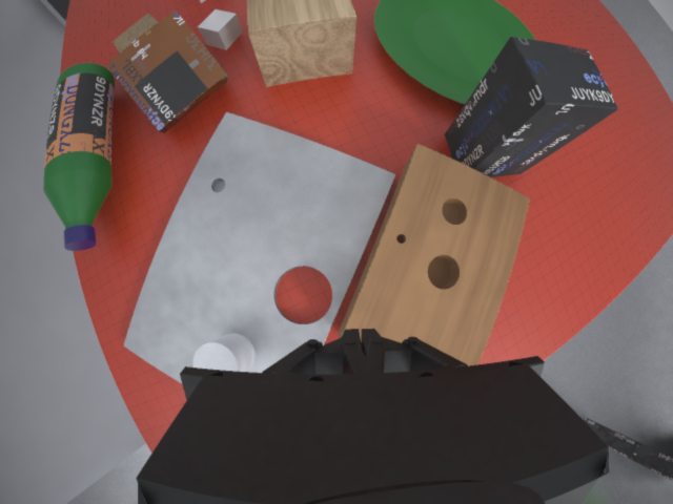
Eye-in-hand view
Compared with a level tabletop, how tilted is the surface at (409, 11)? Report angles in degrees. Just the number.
21

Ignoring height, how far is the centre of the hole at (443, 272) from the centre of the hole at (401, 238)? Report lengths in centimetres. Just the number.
3

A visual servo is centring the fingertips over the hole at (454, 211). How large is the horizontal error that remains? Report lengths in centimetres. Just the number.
10

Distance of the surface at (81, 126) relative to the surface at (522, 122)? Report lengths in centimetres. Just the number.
32

